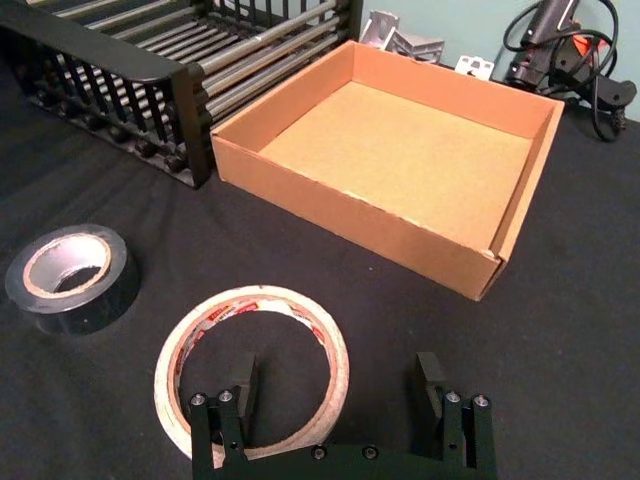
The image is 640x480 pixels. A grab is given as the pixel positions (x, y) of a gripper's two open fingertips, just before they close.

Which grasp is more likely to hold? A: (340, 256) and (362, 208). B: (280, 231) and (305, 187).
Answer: A

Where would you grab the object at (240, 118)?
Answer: [[502, 189], [541, 204]]

